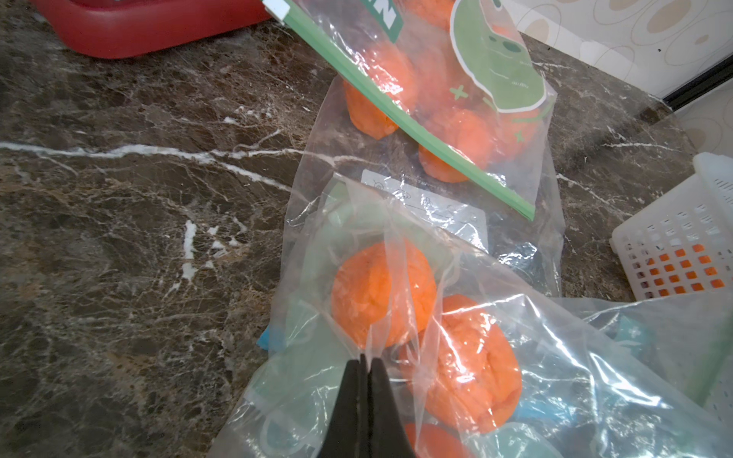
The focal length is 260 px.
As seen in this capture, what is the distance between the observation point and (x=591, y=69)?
0.53 m

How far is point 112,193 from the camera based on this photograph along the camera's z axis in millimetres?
170

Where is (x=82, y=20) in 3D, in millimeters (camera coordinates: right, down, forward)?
(-187, -129, 170)

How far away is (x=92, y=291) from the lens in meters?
0.15

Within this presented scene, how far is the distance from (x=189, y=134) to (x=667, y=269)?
476 mm

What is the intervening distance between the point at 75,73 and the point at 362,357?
27.9 cm

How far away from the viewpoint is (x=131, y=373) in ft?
0.47

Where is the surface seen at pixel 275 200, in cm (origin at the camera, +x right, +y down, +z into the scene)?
(-7.0, -2.1, 20.4)

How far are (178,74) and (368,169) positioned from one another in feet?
0.58

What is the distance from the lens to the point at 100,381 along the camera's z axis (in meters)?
0.14

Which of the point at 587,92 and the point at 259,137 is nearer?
the point at 259,137

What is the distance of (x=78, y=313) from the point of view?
0.471ft

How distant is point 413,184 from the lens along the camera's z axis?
0.839 ft

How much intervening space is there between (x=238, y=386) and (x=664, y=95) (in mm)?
1039

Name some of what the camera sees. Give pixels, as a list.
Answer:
- orange (383,293)

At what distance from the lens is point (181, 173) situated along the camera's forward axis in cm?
18.9

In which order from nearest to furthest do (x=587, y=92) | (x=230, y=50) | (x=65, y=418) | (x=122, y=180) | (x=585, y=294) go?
(x=65, y=418) → (x=122, y=180) → (x=230, y=50) → (x=585, y=294) → (x=587, y=92)

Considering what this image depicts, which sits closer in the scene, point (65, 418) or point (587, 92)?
point (65, 418)
